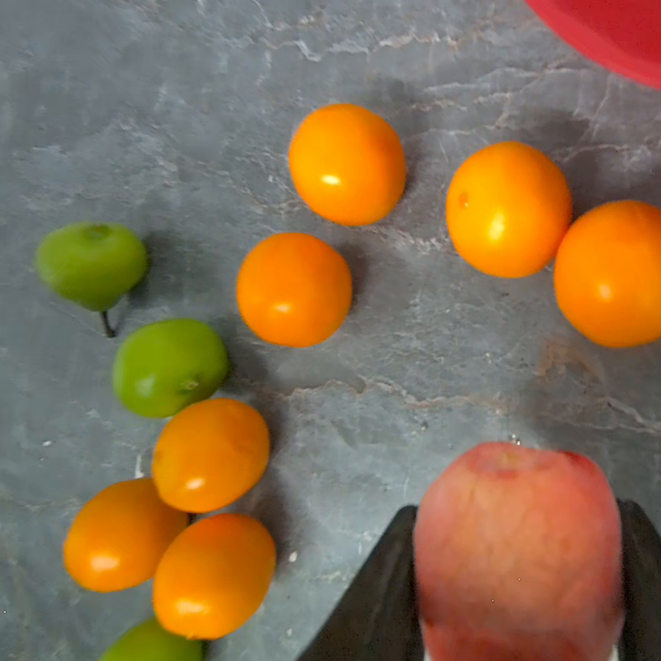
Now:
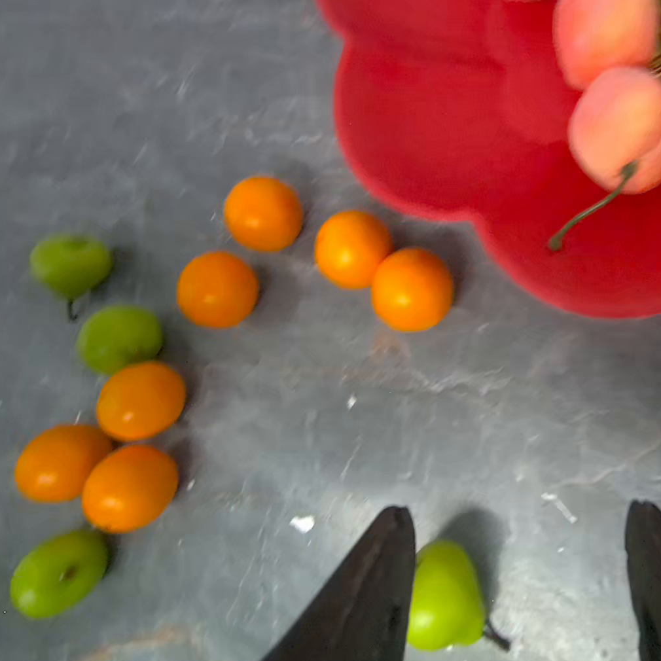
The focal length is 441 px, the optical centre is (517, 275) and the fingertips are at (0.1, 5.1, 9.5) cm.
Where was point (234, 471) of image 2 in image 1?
[350, 541]
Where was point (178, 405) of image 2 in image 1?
[261, 454]
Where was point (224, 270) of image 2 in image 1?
[302, 261]
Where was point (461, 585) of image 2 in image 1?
out of view
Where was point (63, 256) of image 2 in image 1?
[81, 255]
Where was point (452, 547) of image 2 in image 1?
out of view
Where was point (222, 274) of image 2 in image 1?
[299, 267]
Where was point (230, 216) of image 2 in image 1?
[296, 174]
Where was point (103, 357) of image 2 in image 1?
[148, 397]
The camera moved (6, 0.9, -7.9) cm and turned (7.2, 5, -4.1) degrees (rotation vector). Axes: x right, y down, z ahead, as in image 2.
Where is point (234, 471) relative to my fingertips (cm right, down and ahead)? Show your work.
In image 1: (350, 541)
Lens distortion: small
With the camera's turn undone = (350, 541) rotated by (-7.2, -5, 4.1) degrees = (263, 621)
Disparity in y = 621 − 471 = 150 px
Pixels from centre = 621 − 275 = 346 px
Depth = (focal length × move down − pixels from centre × move ahead) / disparity = (441 × 0.9 − 346 × (-7.9)) / 150 = (396.9 − (-2733.4)) / 150 = 3130.3 / 150 = 20.9 cm
Right of the camera ≈ -13.4 cm
Down from the camera ≈ 8.7 cm
Offset = (right, down, depth) − fingertips = (-13.4, 8.7, 20.9) − (0.1, 5.1, 9.5) = (-13.5, 3.6, 11.4) cm
Between the fingers? no
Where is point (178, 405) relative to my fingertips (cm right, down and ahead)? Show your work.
In image 1: (261, 454)
Lens distortion: small
With the camera's turn undone = (261, 454) rotated by (-7.2, -5, 4.1) degrees = (172, 513)
Disparity in y = 513 − 405 = 108 px
Pixels from centre = 513 − 275 = 238 px
Depth = (focal length × move down − pixels from centre × move ahead) / disparity = (441 × 0.9 − 238 × (-7.9)) / 108 = (396.9 − (-1880.2)) / 108 = 2277.1 / 108 = 21.1 cm
Right of the camera ≈ -16.2 cm
Down from the camera ≈ 5.8 cm
Offset = (right, down, depth) − fingertips = (-16.2, 5.8, 21.1) − (0.1, 5.1, 9.5) = (-16.3, 0.7, 11.6) cm
Between the fingers? no
